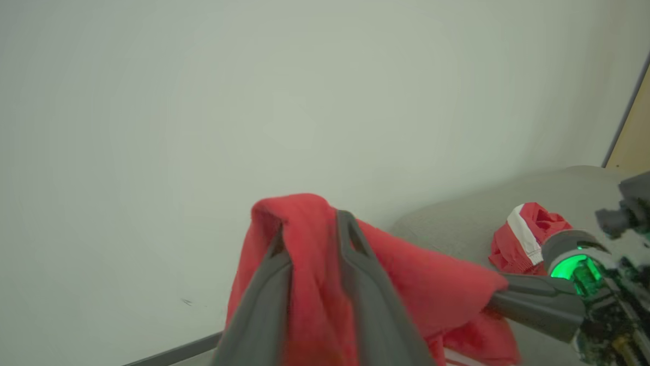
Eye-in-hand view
How far back from the lens is the spot at (105, 312)? Depth: 514 mm.
Please give distance of the spot at (105, 312) from the spot at (539, 163). Close to 1477 mm.
In this image, is the spot at (133, 51) over 880 mm away from the camera? True or false? False
I'd like the distance from the camera to the spot at (312, 133). Roughly 572 mm from the viewpoint.
what depth is the spot at (539, 163) at I'd estimate 1080 mm.
Please tell me the depth of the spot at (312, 72) as seen from the camera. About 518 mm.
Are the camera and the spot at (32, 126) separated by more than 200 mm? True or false? True
